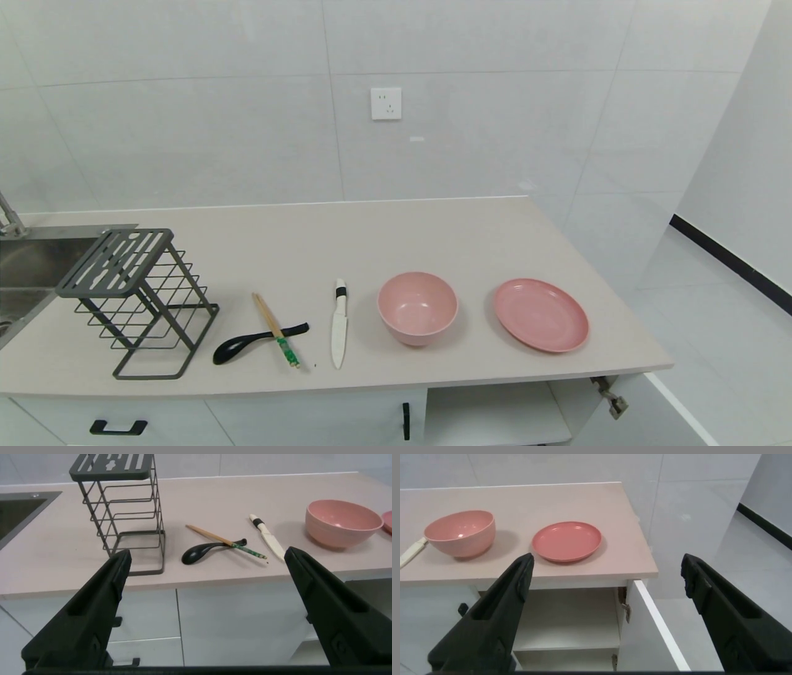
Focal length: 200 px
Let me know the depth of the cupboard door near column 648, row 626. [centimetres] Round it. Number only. 38
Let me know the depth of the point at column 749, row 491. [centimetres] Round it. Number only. 184
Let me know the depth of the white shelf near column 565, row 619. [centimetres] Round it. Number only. 75
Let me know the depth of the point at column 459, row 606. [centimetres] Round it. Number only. 49
